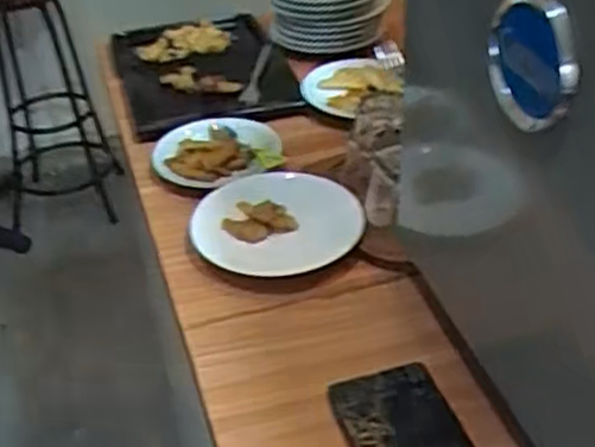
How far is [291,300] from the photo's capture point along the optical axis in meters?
0.657

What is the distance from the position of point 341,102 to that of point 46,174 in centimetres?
165.4

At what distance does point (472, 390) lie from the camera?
577 mm

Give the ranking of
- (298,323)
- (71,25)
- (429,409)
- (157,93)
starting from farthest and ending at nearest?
(71,25) → (157,93) → (298,323) → (429,409)

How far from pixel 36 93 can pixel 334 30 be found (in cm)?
137.8

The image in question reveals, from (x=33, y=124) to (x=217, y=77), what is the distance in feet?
5.120

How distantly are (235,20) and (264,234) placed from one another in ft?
1.379

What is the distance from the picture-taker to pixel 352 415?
555 millimetres

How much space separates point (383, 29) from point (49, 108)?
1465 millimetres

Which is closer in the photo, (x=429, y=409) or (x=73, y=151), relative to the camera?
(x=429, y=409)

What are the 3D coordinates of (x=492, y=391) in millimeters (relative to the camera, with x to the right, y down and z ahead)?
(138, 119, 564)

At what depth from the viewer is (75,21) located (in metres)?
1.927

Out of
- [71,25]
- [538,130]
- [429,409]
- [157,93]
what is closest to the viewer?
[538,130]

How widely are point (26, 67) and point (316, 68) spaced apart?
1.417 metres

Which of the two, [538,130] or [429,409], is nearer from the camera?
[538,130]

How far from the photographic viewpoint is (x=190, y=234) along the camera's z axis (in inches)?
27.84

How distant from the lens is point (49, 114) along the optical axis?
2252mm

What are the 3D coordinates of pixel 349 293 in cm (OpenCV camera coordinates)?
(4.4, 5.9, 67.0)

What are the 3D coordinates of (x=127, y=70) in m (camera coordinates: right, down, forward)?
(-0.216, -0.194, 1.000)

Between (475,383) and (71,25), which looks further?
(71,25)

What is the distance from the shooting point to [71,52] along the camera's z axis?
207.9 centimetres

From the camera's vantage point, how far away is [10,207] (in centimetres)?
235.8

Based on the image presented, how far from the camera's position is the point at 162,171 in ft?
2.644
